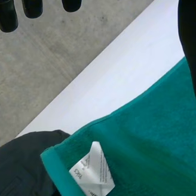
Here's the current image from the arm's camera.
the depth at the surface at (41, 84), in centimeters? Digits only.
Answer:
69.4
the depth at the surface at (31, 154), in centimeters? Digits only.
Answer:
34.8
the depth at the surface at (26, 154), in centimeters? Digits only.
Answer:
35.3
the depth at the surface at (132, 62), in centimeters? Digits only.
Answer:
52.2
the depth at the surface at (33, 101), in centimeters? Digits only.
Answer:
68.8
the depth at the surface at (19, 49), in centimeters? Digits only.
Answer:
65.4
